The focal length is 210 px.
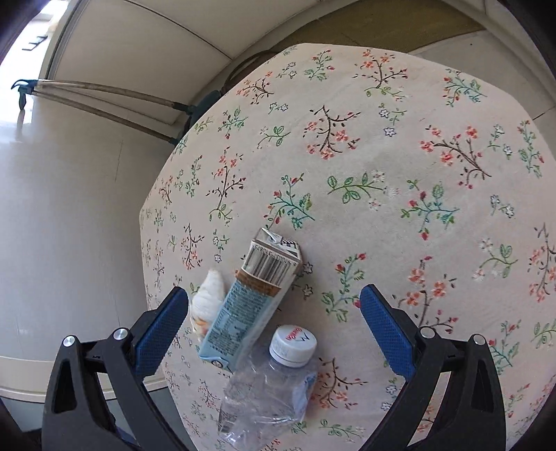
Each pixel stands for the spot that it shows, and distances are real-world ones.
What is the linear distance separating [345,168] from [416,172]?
2.20 inches

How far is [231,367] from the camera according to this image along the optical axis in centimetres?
15.1

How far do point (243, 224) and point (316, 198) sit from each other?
7.6cm

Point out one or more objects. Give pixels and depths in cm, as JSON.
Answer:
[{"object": "light-blue carton", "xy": [250, 305], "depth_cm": 13.5}]

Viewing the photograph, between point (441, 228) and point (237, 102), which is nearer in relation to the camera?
point (441, 228)

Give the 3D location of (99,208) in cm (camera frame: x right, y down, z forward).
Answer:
(-49.3, -6.0, 45.5)

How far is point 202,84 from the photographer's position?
2.174ft

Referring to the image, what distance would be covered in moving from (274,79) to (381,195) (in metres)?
0.176

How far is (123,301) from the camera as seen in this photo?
0.432m

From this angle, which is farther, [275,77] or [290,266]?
[275,77]

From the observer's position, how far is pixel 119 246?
476 millimetres

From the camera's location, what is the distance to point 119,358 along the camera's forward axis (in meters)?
0.047

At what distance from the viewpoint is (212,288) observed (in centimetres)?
19.0

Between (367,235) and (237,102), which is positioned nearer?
(367,235)

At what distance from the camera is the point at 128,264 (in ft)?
1.582

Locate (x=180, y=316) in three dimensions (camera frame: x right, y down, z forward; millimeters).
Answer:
(-47, 44, 95)

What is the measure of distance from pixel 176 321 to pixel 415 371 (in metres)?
0.102

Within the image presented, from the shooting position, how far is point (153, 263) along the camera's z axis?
337mm
